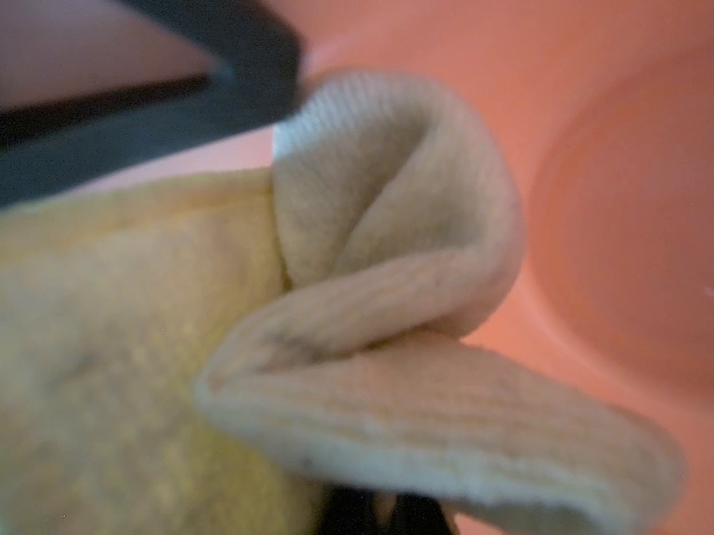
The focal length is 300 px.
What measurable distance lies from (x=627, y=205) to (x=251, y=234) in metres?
0.155

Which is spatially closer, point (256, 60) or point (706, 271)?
point (256, 60)

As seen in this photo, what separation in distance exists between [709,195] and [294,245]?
0.158m

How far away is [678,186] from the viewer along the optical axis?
111 millimetres

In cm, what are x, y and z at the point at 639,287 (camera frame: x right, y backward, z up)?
(12.9, -12.6, -0.9)

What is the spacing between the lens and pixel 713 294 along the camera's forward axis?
10.9 centimetres

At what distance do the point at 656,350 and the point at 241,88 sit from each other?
185 millimetres

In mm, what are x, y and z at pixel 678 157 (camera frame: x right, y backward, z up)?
(130, -110, 41)

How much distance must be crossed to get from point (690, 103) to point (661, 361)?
0.102 m

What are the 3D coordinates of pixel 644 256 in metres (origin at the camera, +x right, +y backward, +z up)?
(0.128, -0.123, 0.005)

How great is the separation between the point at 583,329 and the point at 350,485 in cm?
14.2

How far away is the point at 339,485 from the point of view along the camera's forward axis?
6.9 centimetres

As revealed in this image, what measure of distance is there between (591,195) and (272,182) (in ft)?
0.467

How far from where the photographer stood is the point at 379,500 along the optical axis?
0.065 meters

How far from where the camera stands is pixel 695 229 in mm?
110

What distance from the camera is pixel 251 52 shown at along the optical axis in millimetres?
60

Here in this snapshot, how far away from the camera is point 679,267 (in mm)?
115

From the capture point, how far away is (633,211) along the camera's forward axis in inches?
4.81

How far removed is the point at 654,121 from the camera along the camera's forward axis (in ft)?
0.368
